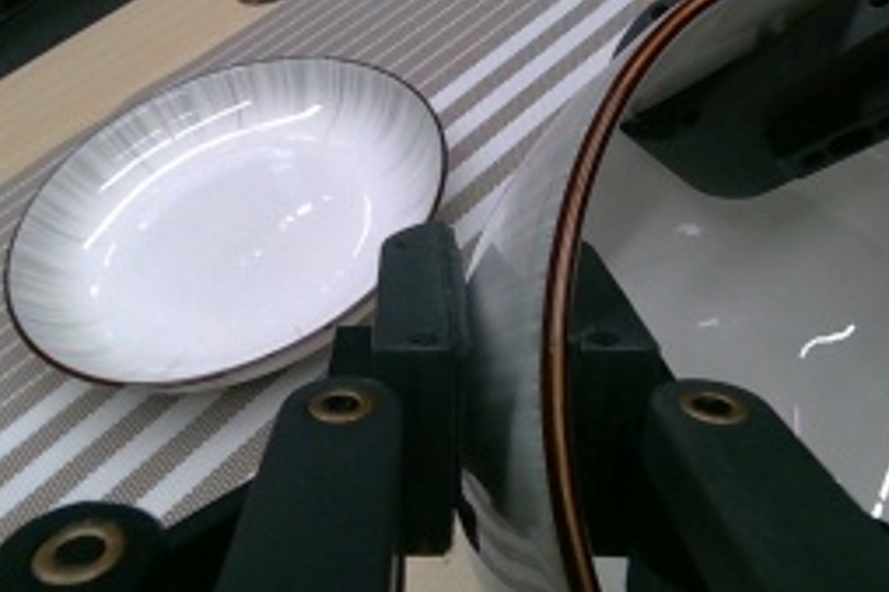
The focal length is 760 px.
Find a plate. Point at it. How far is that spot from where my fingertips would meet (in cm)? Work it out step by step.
Where the fingertips would meet: pixel (481, 303), depth: about 11.4 cm
Plate: pixel (208, 222), depth: about 33.3 cm
Ahead = object depth - fingertip depth = 33.3 - 11.4 = 21.9 cm
Right of the fingertips: about -10.1 cm
Down from the fingertips: about -2.1 cm
Distance = sqrt(ahead^2 + right^2 + down^2) = sqrt(21.9^2 + (-10.1)^2 + (-2.1)^2) = 24.2 cm
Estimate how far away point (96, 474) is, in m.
0.264
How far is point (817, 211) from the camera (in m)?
0.144
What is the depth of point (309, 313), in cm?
28.5
